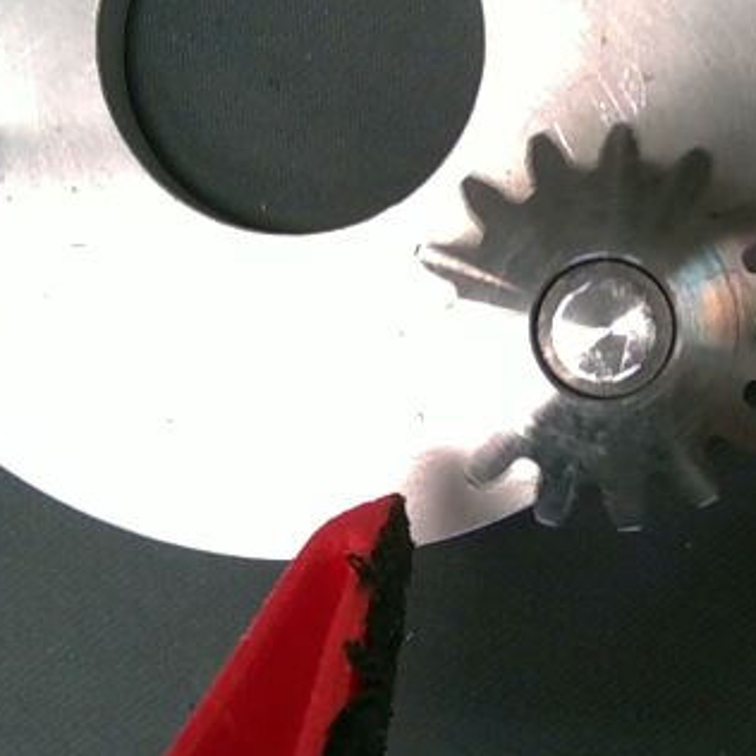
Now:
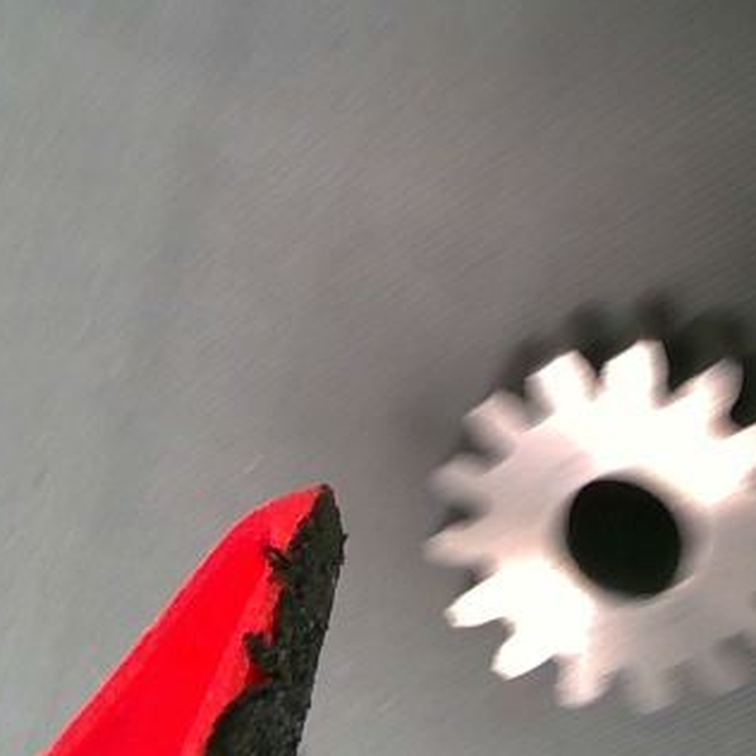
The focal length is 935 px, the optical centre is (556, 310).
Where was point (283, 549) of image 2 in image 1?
on the gripper
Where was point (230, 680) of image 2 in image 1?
on the gripper
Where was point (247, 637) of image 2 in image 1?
on the gripper
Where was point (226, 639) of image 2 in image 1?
on the gripper
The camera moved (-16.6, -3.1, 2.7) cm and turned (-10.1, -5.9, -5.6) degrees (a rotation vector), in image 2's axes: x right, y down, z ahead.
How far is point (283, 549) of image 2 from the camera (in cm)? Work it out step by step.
In image 1: it moves with the camera, so can't triangulate
Depth ≈ 8.3 cm
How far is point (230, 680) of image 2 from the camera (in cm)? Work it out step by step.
In image 1: it moves with the camera, so can't triangulate
Depth ≈ 6.8 cm
